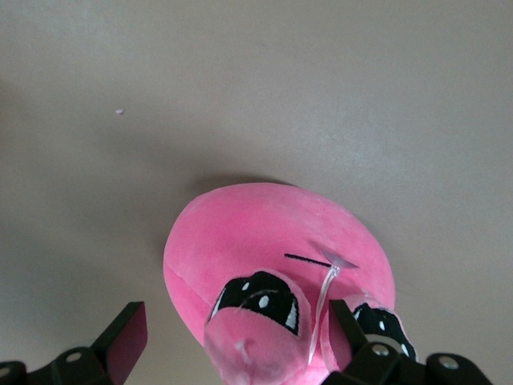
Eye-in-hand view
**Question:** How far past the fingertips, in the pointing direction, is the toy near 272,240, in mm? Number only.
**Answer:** 32

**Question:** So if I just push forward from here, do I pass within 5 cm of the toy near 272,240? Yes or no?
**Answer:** Yes

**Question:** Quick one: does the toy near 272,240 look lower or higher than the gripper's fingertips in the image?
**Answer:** Higher

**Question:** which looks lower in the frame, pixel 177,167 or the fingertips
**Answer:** The fingertips

